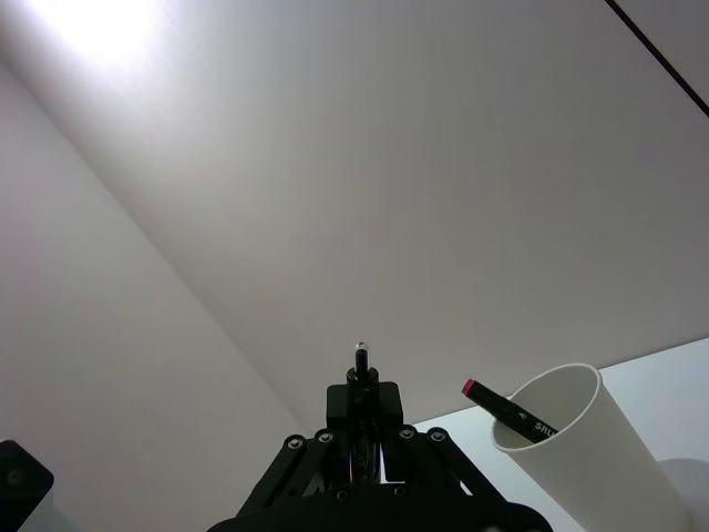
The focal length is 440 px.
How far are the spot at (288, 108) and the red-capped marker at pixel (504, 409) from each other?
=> 18.8 inches
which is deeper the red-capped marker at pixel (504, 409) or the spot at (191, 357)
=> the spot at (191, 357)
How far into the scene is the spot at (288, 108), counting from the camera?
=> 23.9 inches
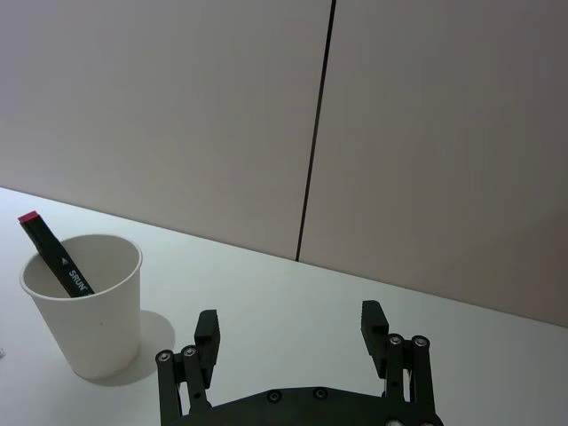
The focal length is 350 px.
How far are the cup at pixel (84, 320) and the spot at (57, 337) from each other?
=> 1.9 inches
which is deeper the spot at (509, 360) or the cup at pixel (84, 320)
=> the spot at (509, 360)
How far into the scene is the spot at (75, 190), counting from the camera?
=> 22.0 inches
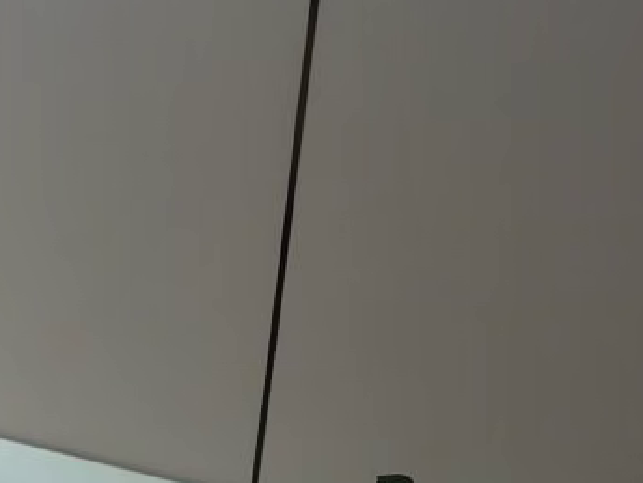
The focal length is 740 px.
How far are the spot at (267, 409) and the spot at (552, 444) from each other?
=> 6.3 inches
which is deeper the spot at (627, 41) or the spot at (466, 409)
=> the spot at (466, 409)
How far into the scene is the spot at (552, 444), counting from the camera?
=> 16.3 inches
